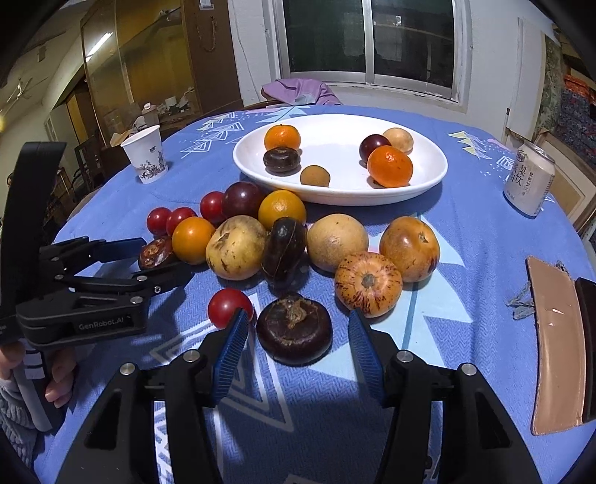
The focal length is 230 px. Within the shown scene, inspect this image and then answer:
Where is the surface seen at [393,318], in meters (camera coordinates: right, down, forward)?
(0.060, 0.041, 0.134)

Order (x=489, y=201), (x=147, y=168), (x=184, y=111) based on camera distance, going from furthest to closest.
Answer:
(x=184, y=111) > (x=147, y=168) > (x=489, y=201)

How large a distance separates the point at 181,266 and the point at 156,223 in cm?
7.6

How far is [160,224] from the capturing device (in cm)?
19.6

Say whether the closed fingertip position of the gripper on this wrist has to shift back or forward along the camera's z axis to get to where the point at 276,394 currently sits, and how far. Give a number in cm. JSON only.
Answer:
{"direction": "back", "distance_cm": 2.1}

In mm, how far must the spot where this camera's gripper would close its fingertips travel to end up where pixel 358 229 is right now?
69

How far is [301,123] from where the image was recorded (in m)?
0.325

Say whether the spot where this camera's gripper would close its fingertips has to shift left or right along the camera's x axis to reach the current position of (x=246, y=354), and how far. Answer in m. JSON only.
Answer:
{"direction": "left", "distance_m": 0.033}

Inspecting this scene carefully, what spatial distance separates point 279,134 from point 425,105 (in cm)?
122.5

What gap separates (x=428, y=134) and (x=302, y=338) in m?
0.445

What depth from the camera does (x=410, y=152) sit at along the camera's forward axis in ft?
0.883

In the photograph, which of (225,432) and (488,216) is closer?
(225,432)

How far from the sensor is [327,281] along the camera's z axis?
6.20 inches

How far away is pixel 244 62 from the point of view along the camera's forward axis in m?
1.022

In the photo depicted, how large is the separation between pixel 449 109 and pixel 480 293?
52.94 inches

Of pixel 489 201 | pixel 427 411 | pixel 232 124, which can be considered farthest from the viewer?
pixel 232 124

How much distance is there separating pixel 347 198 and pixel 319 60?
57.58 inches

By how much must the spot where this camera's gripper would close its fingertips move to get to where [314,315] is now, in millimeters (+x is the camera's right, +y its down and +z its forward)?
(7, -4, -10)

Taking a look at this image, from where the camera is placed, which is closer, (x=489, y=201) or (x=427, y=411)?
(x=427, y=411)

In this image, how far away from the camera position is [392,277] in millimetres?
121

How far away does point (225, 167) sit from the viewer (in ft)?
0.973

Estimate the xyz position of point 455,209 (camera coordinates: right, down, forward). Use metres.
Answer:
(0.167, -0.048, 0.201)

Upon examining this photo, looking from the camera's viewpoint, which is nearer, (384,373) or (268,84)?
(384,373)

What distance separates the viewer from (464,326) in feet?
0.389

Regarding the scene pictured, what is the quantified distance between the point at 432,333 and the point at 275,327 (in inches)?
3.84

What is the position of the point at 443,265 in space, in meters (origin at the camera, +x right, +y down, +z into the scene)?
(0.114, 0.009, 0.156)

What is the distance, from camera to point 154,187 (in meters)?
0.293
